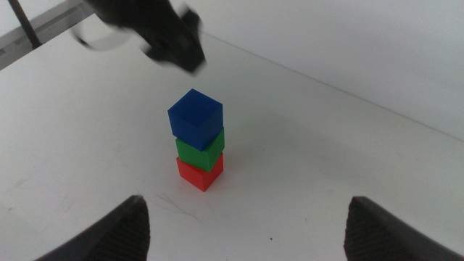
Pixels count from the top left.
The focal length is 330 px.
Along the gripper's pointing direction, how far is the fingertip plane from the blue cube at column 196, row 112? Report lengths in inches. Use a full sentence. In the gripper's forward direction, the gap from the tips to the blue cube at column 196, row 112 measures 11.3 in.
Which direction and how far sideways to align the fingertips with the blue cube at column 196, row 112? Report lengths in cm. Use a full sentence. The side-to-side move that centers the gripper on the blue cube at column 196, row 112 is 5.1 cm left.
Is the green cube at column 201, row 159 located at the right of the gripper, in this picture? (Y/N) N
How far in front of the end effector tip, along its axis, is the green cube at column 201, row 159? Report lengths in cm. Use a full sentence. The approach-axis offset between the TCP and the green cube at column 201, row 159 is 30.5 cm.
